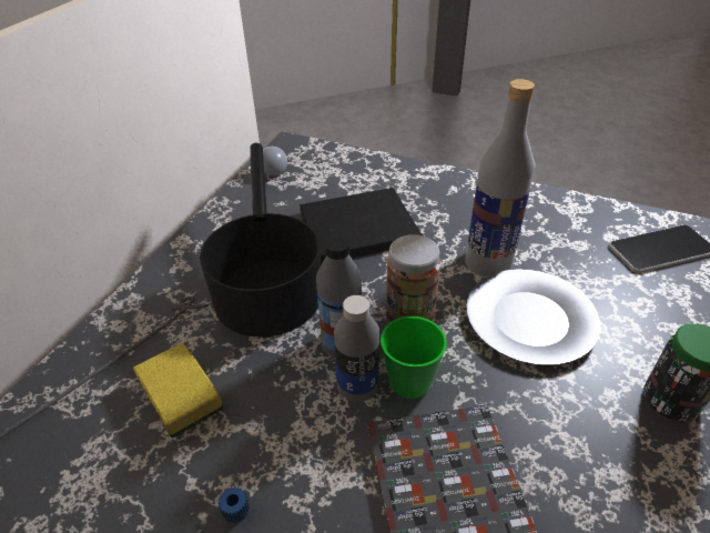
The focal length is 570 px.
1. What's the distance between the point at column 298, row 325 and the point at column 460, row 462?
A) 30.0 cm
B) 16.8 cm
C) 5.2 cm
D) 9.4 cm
A) 30.0 cm
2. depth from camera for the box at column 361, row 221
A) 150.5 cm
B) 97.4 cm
B) 97.4 cm
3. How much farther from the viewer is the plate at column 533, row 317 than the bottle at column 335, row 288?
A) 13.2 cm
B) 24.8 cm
A) 13.2 cm
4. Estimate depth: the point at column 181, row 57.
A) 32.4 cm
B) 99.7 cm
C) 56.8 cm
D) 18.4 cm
B) 99.7 cm
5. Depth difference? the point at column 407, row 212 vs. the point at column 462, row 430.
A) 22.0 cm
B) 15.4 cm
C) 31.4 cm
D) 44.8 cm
C) 31.4 cm
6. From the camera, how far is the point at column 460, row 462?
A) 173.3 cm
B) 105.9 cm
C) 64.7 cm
C) 64.7 cm
